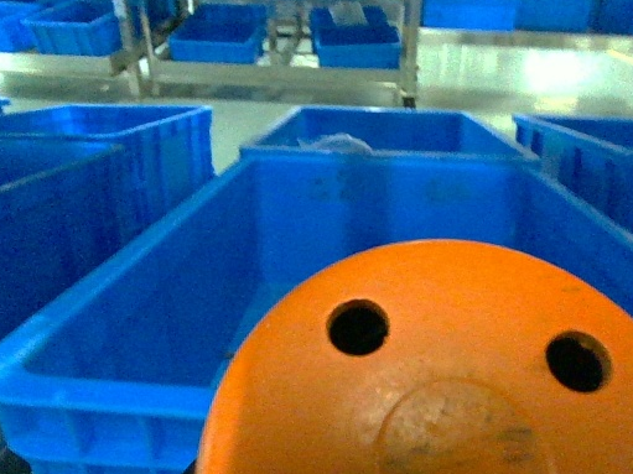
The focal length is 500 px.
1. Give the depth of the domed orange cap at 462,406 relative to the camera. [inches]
2.5 inches.
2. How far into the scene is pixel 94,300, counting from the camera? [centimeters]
23.9 centimeters.
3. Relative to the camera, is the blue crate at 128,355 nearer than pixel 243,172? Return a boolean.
True
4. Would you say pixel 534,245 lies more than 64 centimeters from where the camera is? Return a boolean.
False
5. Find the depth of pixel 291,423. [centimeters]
6.5 centimeters.
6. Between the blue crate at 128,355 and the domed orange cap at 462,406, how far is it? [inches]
9.7 inches.
